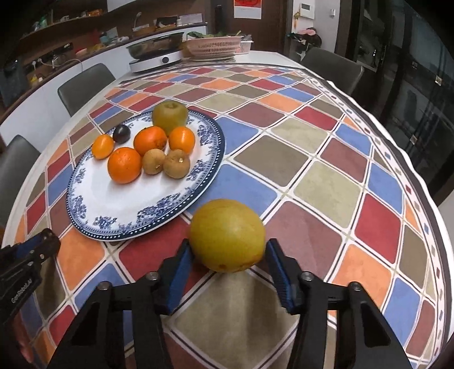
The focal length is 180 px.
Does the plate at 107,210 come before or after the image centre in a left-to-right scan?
Before
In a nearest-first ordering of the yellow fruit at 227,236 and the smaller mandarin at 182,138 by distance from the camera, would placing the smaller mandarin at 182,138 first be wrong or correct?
Wrong
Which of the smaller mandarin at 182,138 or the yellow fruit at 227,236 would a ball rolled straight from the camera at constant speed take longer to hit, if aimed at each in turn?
The smaller mandarin
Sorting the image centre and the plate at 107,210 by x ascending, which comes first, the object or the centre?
The object
